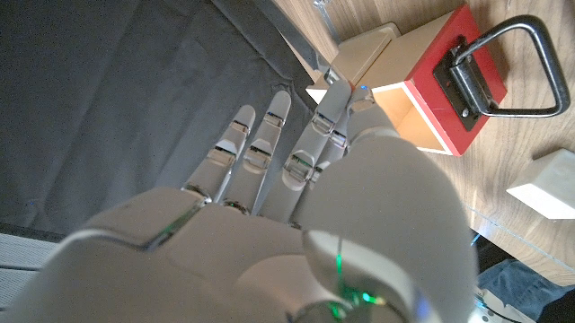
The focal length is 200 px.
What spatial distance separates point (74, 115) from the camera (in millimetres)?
469

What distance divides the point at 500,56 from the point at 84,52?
71.0cm

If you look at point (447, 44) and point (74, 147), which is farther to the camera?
point (74, 147)

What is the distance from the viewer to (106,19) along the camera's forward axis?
1.384 feet

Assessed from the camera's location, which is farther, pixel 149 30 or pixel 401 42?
pixel 149 30

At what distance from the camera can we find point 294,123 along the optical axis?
0.744 meters

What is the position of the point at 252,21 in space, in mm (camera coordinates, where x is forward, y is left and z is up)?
(539, 103, 366)

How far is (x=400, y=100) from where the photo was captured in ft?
1.088

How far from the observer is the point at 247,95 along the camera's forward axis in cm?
62.2

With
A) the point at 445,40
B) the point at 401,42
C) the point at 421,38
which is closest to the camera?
the point at 445,40

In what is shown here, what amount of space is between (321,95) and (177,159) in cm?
49.0

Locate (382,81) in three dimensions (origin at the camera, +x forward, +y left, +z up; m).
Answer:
(0.234, -0.107, 0.095)

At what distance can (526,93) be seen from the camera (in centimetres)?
21.7

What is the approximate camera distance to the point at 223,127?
2.085ft

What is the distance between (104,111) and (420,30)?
66.2 centimetres

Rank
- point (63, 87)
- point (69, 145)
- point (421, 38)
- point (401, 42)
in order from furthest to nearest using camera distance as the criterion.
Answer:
1. point (69, 145)
2. point (63, 87)
3. point (401, 42)
4. point (421, 38)

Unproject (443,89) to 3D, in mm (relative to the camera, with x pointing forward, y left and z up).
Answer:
(201, -154, 74)

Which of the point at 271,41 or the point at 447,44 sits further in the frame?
the point at 271,41

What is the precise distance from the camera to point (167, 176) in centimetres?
62.9

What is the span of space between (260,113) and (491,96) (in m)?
0.560

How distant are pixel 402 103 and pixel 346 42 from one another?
148 millimetres

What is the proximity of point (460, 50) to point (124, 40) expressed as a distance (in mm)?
615

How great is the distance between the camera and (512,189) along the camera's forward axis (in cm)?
27.3
